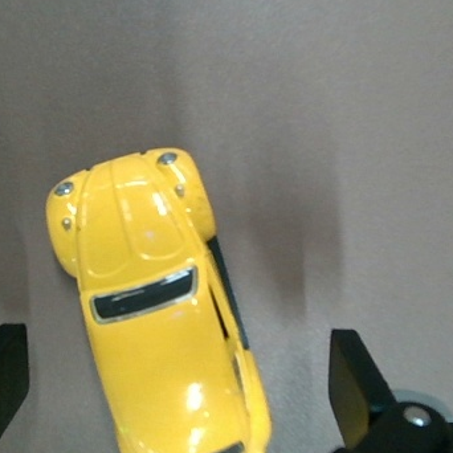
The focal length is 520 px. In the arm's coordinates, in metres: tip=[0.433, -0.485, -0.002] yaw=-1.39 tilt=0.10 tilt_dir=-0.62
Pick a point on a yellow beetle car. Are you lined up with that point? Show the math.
Yellow beetle car: pixel (156, 309)
Going straight down, the gripper lands at: (179, 357)
Offset right in the picture ≈ -0.006 m
Offset up in the picture ≈ 0.024 m
Picture right, in the arm's axes = (cos(yaw), sin(yaw)) = (cos(-1.39), sin(-1.39)) = (0.180, -0.984)
Picture up, in the arm's axes = (-sin(yaw), cos(yaw)) = (0.984, 0.180)
Move = offset right * picture right + offset up * picture up = -0.006 * (0.180, -0.984) + 0.024 * (0.984, 0.180) = (0.023, 0.010) m
Target = tip + move = (0.433, -0.485) + (0.023, 0.010) = (0.456, -0.475) m
Length of the move = sqrt(0.023^2 + 0.010^2) = 0.025 m
Lined up (within 0.02 m)? 0.025 >= 0.02, so no
